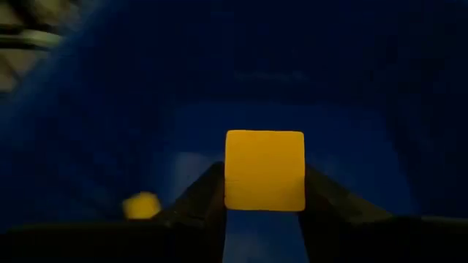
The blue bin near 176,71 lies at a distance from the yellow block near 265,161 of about 0.343 m.
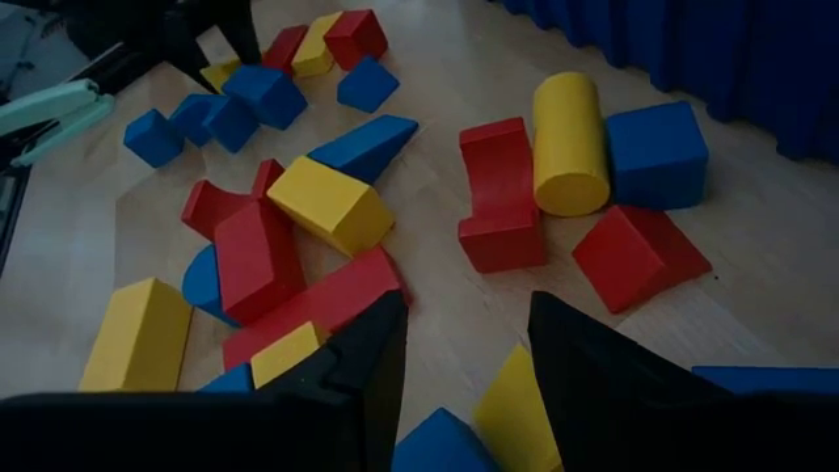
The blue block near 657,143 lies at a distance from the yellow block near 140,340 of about 0.245 m.
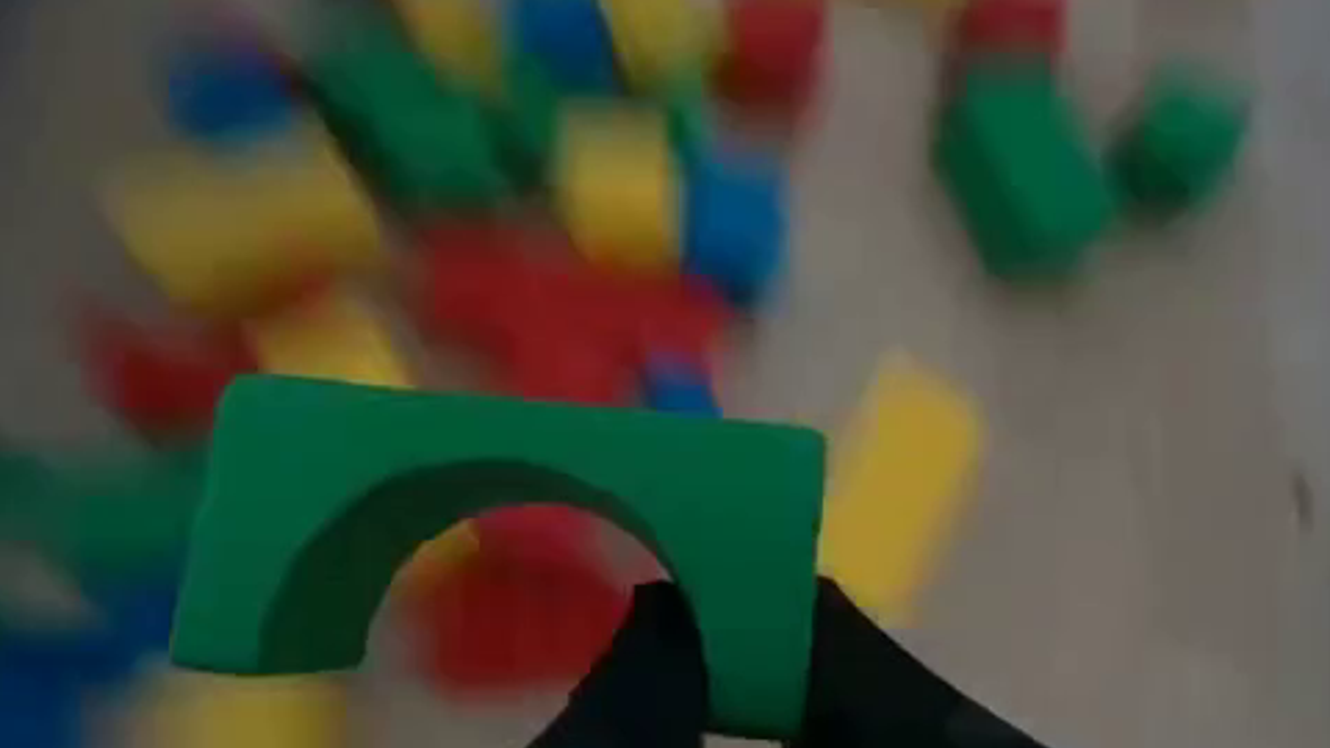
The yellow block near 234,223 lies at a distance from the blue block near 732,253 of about 0.137 m.
